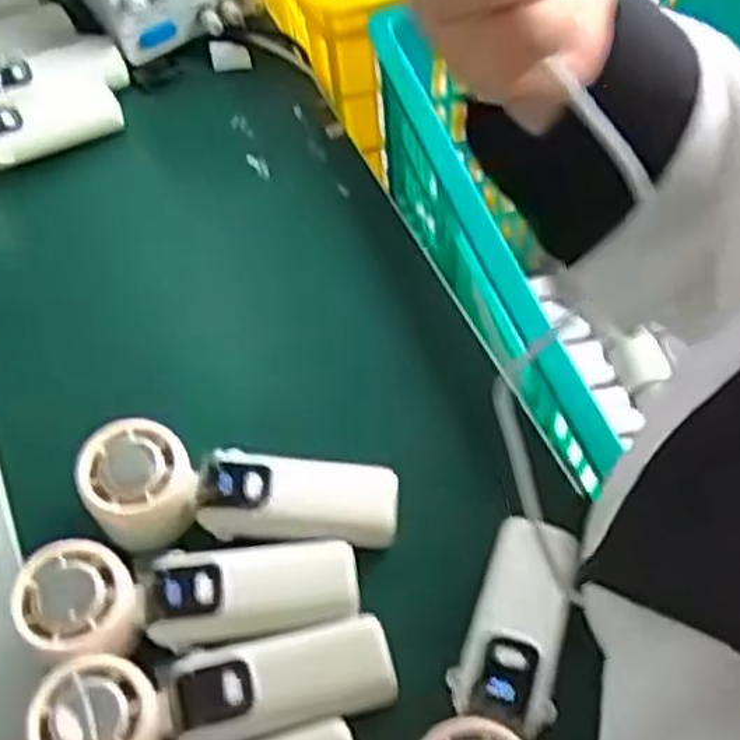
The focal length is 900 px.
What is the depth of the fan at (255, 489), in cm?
49.2
